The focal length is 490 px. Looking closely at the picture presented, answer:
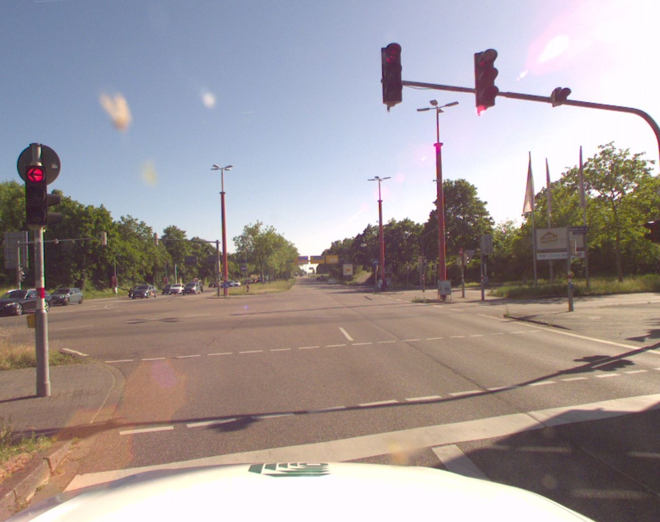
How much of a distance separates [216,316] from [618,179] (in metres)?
34.5

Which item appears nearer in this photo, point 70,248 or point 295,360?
point 295,360

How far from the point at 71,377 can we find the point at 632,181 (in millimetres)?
40659

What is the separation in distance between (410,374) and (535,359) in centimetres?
288

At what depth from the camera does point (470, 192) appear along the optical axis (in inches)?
2608

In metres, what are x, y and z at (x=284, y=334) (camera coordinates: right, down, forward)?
(-1.35, 2.06, 13.61)

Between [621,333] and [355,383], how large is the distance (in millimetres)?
9511

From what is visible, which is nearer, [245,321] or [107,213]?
[245,321]

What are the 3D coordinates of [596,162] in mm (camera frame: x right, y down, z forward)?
(20023, -7303, 39800)

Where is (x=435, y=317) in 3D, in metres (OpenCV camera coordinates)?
(3.84, 2.12, 18.80)

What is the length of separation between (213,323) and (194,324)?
714mm

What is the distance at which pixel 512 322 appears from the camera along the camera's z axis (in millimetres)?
16628

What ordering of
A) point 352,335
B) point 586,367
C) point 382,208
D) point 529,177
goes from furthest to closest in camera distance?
1. point 382,208
2. point 529,177
3. point 352,335
4. point 586,367

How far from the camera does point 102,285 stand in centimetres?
7397

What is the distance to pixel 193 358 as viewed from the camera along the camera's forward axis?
963 cm

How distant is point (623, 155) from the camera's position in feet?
127

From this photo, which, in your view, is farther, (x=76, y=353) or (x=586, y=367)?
(x=76, y=353)

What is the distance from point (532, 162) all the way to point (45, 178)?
117 feet

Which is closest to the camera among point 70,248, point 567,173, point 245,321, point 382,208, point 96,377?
point 96,377

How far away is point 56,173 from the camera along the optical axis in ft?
21.9

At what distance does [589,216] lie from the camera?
41.1 m

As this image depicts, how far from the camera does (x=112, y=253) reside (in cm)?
6610

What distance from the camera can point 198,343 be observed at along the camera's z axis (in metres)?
12.0
